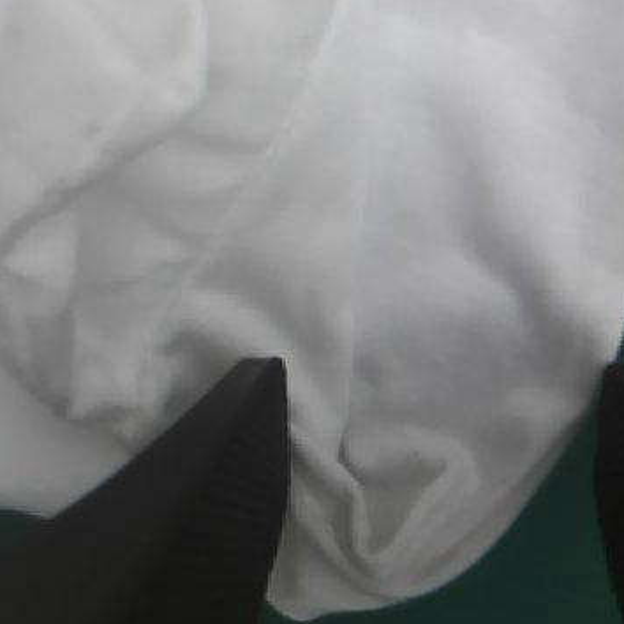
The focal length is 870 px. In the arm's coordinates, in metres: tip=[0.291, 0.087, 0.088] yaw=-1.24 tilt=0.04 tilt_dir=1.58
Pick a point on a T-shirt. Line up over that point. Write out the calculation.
T-shirt: at (401, 499)
Going straight down, the gripper lands at: (444, 396)
Gap right in the image ~ -0.006 m
Gap up in the image ~ -0.017 m
Image right, in the arm's axes = (cos(yaw), sin(yaw)) = (cos(-1.24), sin(-1.24)) = (0.325, -0.946)
Image up, in the arm's axes = (-sin(yaw), cos(yaw)) = (0.946, 0.325)
Move = gap right * image right + gap up * image up = -0.006 * (0.325, -0.946) + (-0.017) * (0.946, 0.325) = (-0.018, 0.000) m
Target = tip + move = (0.291, 0.087) + (-0.018, 0.000) = (0.273, 0.087) m
Distance to move = sqrt((-0.018)**2 + 0.000**2) = 0.018 m
Lined up to begin with (within 0.02 m)? 0.018 < 0.02, so yes
